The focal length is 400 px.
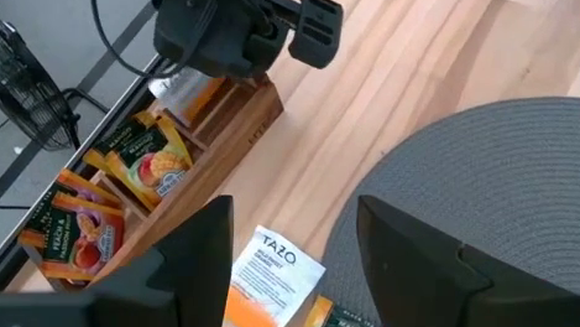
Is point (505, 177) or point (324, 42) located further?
point (505, 177)

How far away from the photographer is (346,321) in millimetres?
306

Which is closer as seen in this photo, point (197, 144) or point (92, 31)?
point (197, 144)

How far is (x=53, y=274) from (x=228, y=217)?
0.892ft

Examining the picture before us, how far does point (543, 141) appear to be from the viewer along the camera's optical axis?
1.095ft

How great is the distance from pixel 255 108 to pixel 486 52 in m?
0.218

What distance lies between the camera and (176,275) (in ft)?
0.208

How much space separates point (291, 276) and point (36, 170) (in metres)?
1.438

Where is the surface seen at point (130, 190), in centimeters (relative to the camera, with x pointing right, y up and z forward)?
(-14.5, -2.4, 35.4)

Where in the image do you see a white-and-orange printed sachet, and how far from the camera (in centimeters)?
[272,283], 33.0 centimeters

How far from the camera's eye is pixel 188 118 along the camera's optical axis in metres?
0.373

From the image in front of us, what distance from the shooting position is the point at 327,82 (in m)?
0.393

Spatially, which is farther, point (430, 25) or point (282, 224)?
point (430, 25)

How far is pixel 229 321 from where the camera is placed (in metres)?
0.328

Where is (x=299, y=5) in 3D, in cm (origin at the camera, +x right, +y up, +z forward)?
(0.6, 10.8, 27.1)

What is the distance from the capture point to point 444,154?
1.130ft

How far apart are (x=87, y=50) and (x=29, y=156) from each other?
19.62 inches

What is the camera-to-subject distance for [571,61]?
0.357 meters

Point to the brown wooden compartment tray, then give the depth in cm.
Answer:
(186, 188), 32.9 cm
